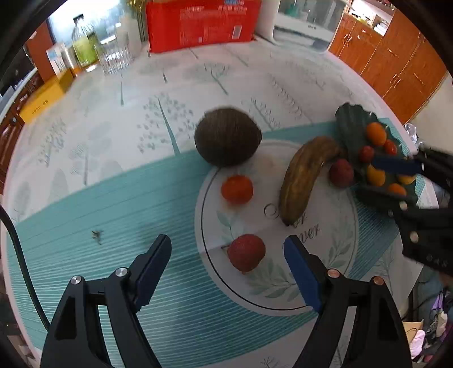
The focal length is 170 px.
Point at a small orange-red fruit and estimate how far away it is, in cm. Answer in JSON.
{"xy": [236, 188], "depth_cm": 15.7}
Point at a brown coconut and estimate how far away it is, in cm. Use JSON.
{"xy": [228, 136], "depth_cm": 14.3}
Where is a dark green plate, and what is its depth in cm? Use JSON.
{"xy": [351, 127], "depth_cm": 23.0}
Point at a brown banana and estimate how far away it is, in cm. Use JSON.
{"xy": [306, 178], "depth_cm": 15.9}
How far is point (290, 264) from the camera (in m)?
0.101
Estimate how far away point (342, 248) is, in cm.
16.5
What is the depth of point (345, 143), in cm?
19.1
